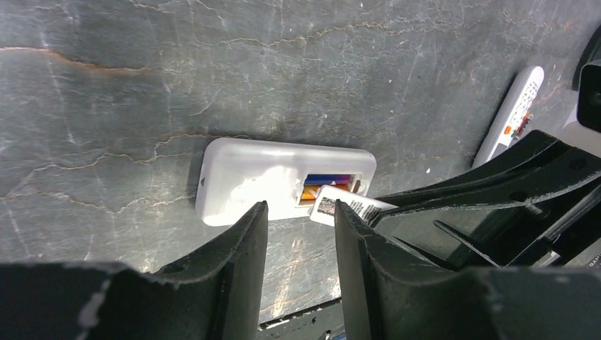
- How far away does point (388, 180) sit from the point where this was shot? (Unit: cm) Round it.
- approximately 28 centimeters
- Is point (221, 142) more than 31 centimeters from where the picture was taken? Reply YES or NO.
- NO
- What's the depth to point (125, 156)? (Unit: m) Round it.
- approximately 0.14 meters
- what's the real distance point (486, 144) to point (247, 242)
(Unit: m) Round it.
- approximately 0.37 meters
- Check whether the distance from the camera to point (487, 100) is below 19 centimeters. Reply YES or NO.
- NO
